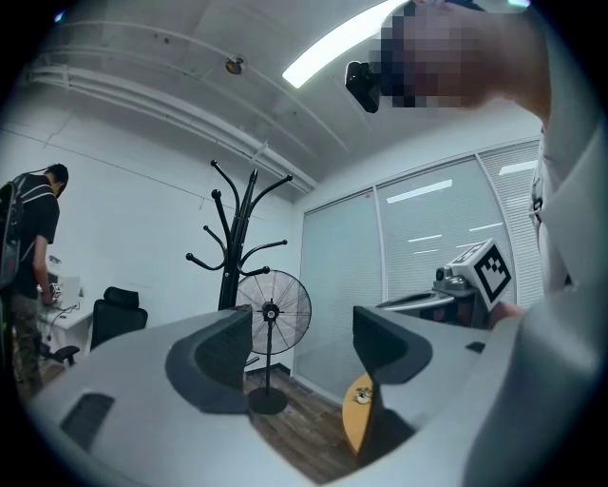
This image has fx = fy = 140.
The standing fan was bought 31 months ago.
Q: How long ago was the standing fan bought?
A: The standing fan was bought 31 months ago.
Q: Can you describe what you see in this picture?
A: An office-like room seen past two gripper jaws, with people on the left and at the upper right, black and white furnishings, and glass panels with blinds.
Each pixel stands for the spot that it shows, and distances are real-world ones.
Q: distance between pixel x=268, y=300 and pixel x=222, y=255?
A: 0.78 m
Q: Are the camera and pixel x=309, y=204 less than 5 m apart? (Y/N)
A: Y
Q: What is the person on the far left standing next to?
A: A white desk
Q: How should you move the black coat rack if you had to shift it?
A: Grip it by its central pole, not the curved arms, and keep it upright so it doesn't tip over.
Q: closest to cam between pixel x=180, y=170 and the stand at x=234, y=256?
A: the stand at x=234, y=256
